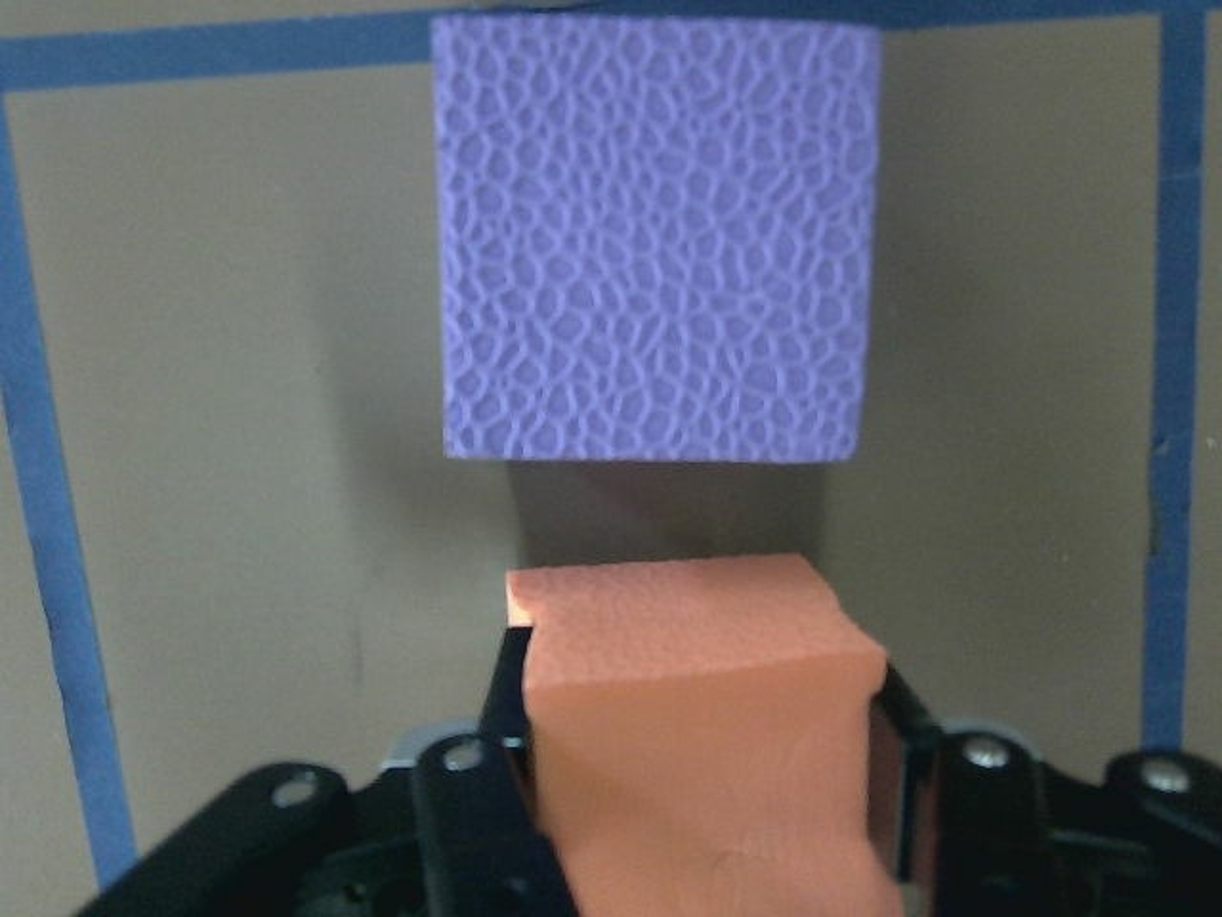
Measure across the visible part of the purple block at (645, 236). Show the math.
Real span ≈ 5.3 cm
Opposite edges: (442, 234), (870, 240)
Span in pixels = √((870 − 442)² + (240 − 234)²) = 428 px
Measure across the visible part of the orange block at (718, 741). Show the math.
Real span ≈ 4.7 cm
Opposite edges: (532, 752), (866, 734)
Span in pixels = √((866 − 532)² + (752 − 734)²) = 334 px
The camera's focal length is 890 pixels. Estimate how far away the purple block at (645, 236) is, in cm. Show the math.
Depth = focal length × real span / span in pixels = 890 × 5.3 / 428 = 11.0 cm
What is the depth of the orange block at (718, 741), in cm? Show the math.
Depth = focal length × real span / span in pixels = 890 × 4.7 / 334 = 12.5 cm
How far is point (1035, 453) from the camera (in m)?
0.195
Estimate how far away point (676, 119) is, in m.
0.108
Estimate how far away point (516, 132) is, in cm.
10.7
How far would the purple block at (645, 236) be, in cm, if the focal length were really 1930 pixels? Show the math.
Depth = focal length × real span / span in pixels = 1930 × 5.3 / 428 = 23.9 cm
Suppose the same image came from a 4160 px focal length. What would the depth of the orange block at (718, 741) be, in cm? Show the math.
Depth = focal length × real span / span in pixels = 4160 × 4.7 / 334 = 58.5 cm
